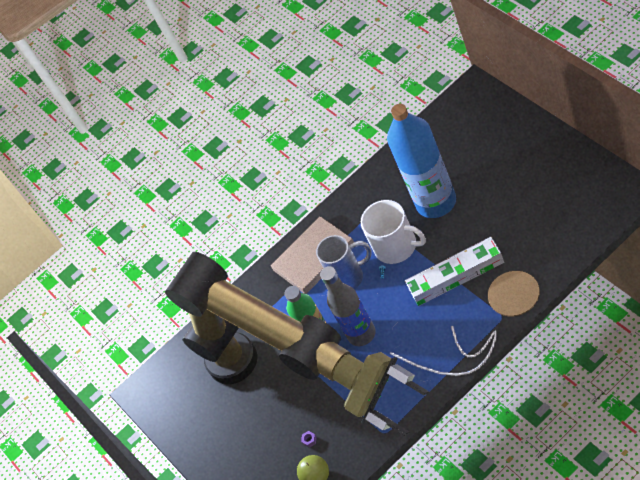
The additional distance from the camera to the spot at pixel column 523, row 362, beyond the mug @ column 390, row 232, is 0.47 m.
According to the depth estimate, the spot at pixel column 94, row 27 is 4.49 m from the camera.
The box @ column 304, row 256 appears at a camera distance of 2.89 m.
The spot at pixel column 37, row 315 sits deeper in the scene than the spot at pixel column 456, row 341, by 1.21 m.
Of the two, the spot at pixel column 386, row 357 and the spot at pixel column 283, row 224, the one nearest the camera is the spot at pixel column 386, row 357.
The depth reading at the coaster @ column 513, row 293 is 2.70 m.
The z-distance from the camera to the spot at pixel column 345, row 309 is 2.64 m.
